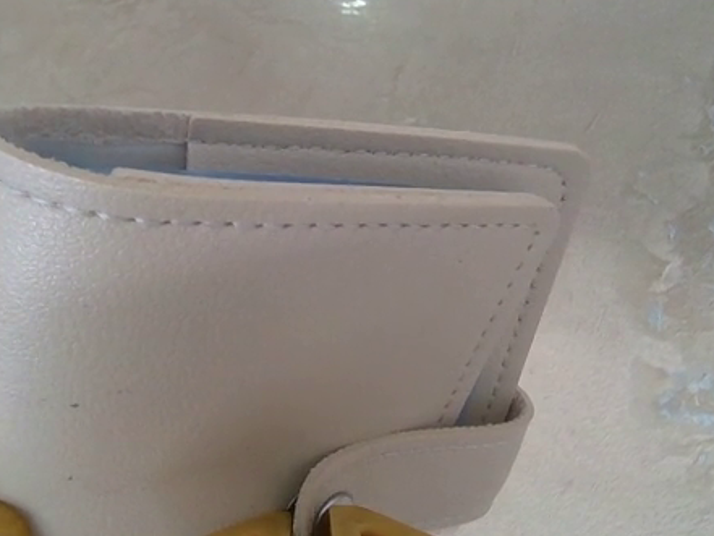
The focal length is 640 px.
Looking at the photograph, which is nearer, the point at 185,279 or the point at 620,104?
the point at 185,279

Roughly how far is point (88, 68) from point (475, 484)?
356mm

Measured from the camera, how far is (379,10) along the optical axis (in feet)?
1.006

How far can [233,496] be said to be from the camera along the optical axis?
80 mm

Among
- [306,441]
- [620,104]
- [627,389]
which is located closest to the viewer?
[306,441]

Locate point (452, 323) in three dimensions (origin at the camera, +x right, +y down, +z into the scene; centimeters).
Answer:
(1.2, 0.7, 8.4)

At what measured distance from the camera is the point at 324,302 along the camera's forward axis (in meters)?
0.071

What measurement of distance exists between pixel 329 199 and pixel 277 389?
0.079ft

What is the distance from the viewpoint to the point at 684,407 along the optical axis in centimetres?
22.9

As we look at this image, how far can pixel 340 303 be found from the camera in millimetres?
72

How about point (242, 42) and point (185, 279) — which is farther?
point (242, 42)

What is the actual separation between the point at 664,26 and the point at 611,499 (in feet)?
0.589

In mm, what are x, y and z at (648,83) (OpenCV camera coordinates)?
(111, -70, 256)

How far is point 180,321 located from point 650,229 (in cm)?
22.2

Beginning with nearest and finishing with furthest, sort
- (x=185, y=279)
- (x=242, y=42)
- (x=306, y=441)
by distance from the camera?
(x=185, y=279) < (x=306, y=441) < (x=242, y=42)

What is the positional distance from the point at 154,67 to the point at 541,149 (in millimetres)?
315

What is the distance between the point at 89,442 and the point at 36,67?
15.45 inches

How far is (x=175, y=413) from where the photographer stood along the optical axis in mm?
69

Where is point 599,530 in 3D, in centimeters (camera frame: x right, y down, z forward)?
(8.7, 9.4, 22.9)

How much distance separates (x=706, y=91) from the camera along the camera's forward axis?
24.8 cm

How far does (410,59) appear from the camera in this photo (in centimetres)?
29.6

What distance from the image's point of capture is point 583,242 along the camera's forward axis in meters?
0.252

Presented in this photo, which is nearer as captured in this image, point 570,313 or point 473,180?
point 473,180
